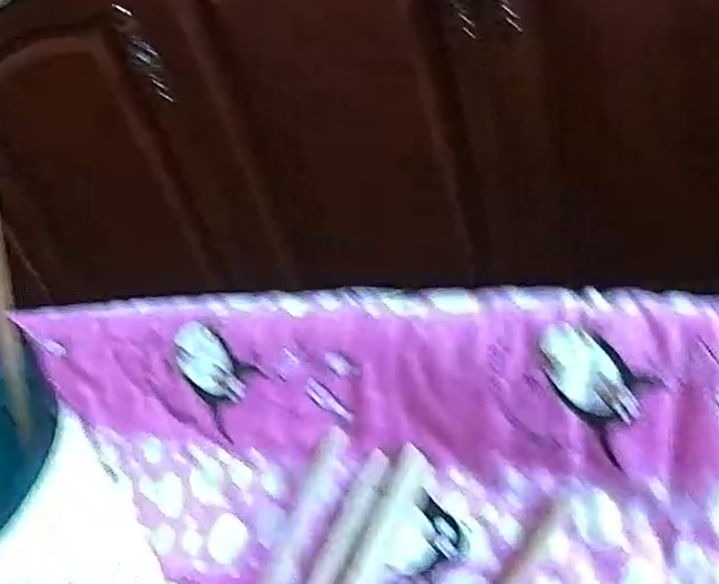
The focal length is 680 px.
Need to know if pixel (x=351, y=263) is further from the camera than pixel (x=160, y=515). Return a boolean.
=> True
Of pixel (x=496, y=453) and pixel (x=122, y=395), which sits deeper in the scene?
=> pixel (x=122, y=395)
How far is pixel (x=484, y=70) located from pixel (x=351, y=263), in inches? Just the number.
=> 14.3
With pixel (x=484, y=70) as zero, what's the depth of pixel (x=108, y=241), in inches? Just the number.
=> 9.9
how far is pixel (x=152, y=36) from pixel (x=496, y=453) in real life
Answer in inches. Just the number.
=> 29.2
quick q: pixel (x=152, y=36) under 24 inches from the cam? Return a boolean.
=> False
